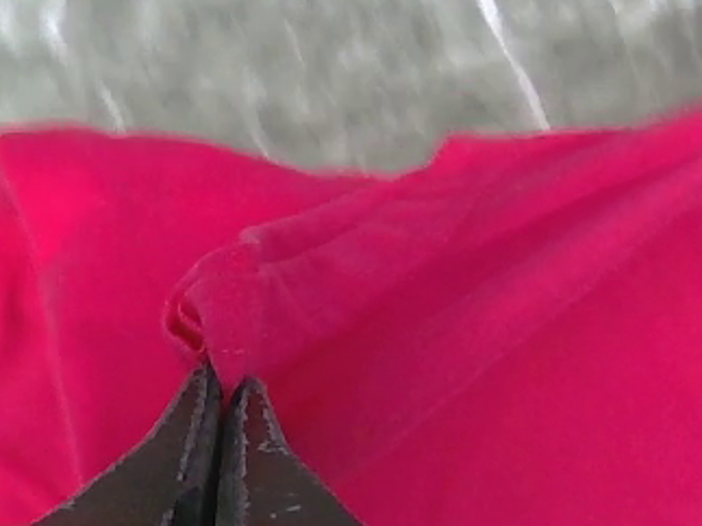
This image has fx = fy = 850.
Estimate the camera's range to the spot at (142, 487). 9.0 cm.
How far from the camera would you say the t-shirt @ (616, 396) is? 26.5 cm.
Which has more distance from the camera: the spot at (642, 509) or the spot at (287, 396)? The spot at (642, 509).
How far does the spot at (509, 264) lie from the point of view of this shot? 24.1 cm.
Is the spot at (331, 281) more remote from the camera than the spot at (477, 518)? No.
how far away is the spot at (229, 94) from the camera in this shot 28.0 cm.
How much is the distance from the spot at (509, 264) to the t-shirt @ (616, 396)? 5.9 cm.
